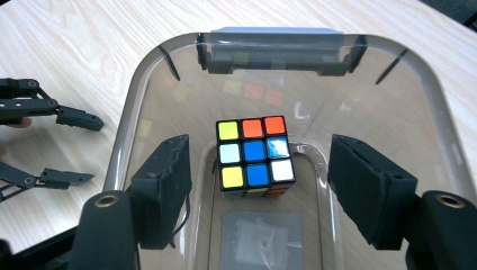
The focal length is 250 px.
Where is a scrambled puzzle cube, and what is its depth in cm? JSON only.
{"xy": [255, 165], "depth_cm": 18.0}
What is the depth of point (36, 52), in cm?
30.9
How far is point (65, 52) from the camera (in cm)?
30.7
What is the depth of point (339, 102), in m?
0.182
